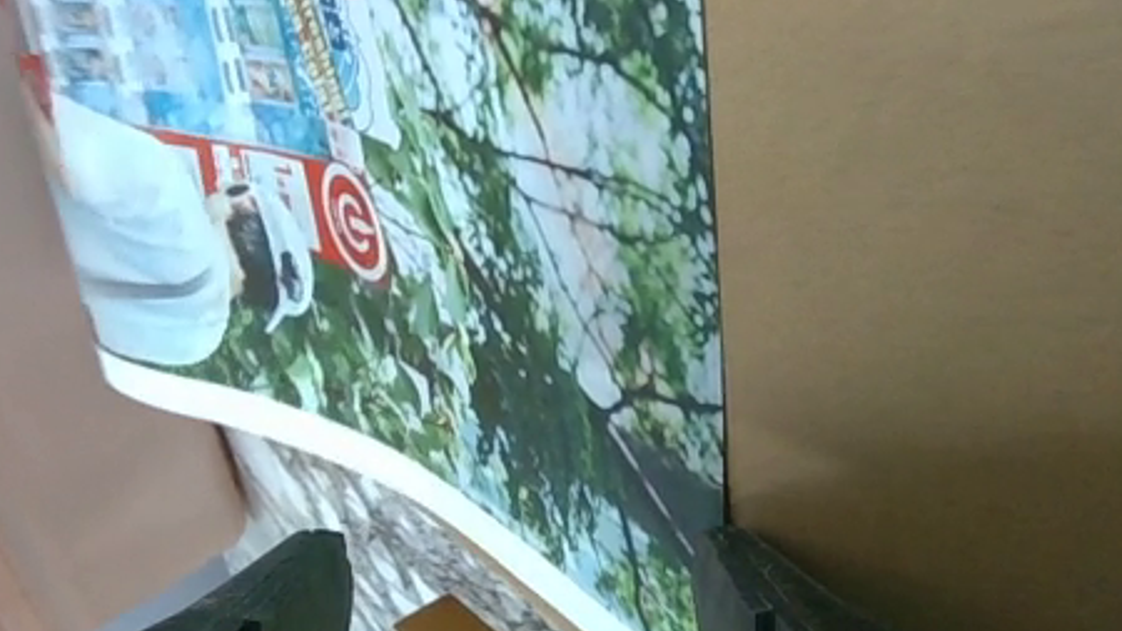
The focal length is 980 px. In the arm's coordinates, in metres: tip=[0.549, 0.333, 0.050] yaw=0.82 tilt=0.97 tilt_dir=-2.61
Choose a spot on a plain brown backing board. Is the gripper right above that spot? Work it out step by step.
Plain brown backing board: pixel (1033, 63)
Going straight down, the gripper lands at: (658, 481)
Offset right in the image ≈ 0.045 m
Offset up in the image ≈ 0.079 m
Image right, in the arm's axes = (cos(yaw), sin(yaw)) = (cos(0.82), sin(0.82)) = (0.682, 0.731)
Image up, in the arm's axes = (-sin(yaw), cos(yaw)) = (-0.731, 0.682)
Move = offset right × image right + offset up × image up = 0.045 × (0.682, 0.731) + 0.079 × (-0.731, 0.682) = (-0.027, 0.087) m
Target = tip + move = (0.549, 0.333) + (-0.027, 0.087) = (0.522, 0.420) m
Length of the move = √((-0.027)² + 0.087²) = 0.091 m
Lined up (within 0.02 m)? 0.091 ≥ 0.02, so no
